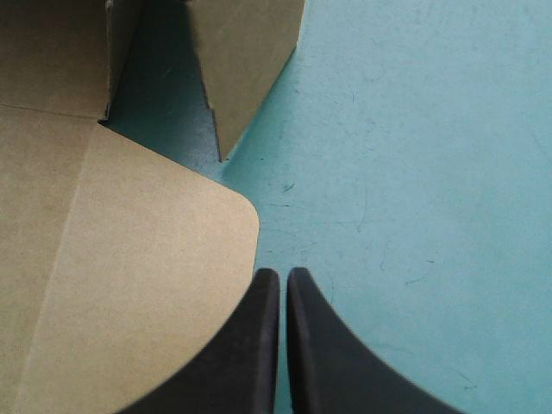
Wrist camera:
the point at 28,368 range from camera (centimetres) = 20.2
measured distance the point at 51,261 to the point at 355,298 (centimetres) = 15.8
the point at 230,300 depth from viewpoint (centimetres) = 22.1
